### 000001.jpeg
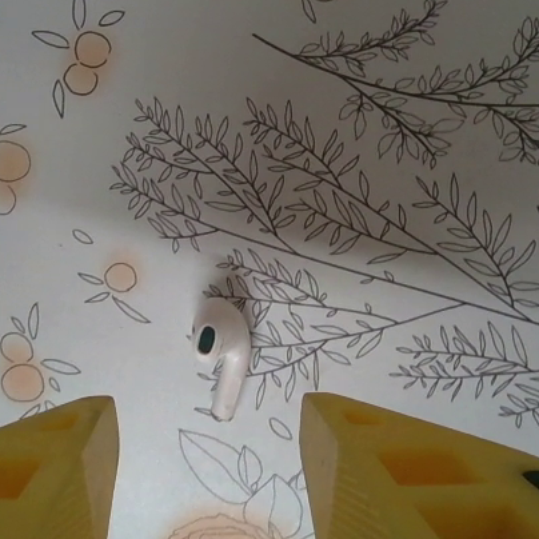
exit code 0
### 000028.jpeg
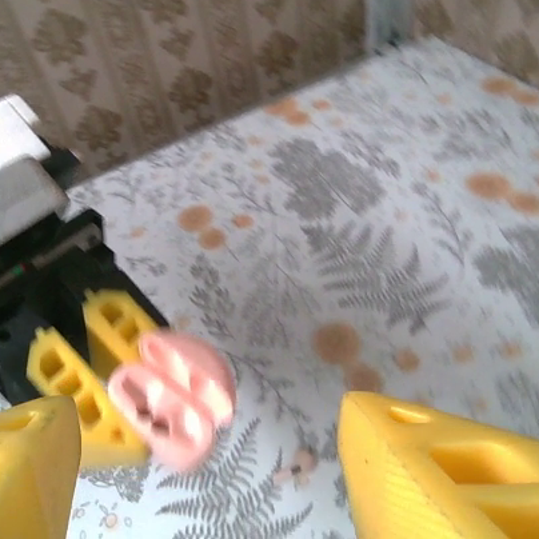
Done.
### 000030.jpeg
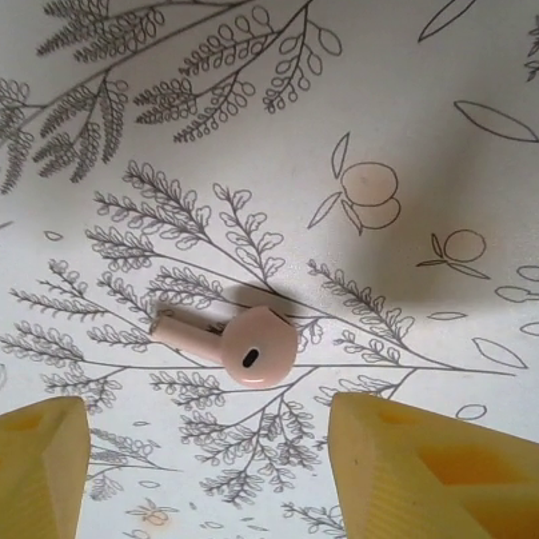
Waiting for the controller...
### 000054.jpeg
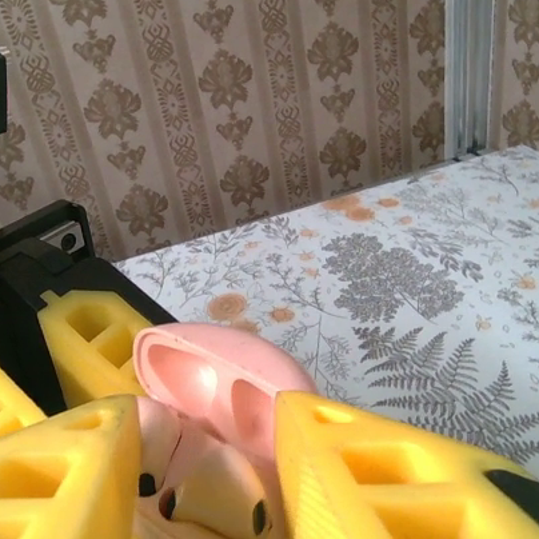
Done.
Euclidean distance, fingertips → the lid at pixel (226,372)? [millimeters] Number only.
9
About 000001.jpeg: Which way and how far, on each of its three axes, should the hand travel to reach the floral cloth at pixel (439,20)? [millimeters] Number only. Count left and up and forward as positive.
[-54, +63, +58]
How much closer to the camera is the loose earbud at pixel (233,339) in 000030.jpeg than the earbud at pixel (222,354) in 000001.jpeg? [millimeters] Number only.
20
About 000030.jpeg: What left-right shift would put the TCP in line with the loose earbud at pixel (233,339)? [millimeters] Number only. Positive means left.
-6
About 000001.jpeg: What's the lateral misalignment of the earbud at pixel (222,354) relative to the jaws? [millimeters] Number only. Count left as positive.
-4
